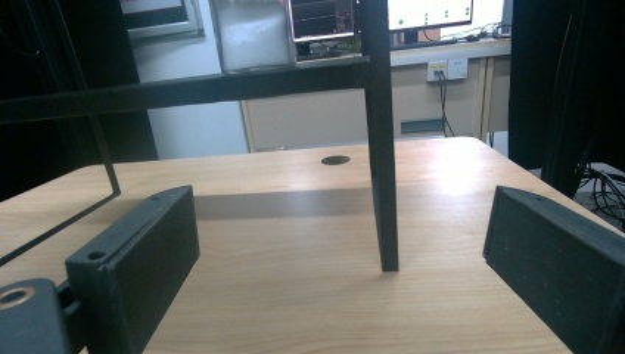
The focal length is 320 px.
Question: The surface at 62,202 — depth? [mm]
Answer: Its depth is about 498 millimeters.

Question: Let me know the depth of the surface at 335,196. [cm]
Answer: It's about 40.9 centimeters away.

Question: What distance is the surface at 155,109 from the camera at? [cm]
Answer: It's 170.4 centimeters away.

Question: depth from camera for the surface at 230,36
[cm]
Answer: Its depth is about 22.2 centimeters.

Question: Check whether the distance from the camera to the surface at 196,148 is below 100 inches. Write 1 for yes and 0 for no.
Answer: 1

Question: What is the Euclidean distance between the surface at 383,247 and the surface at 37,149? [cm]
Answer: Somewhere around 190.3 centimeters.

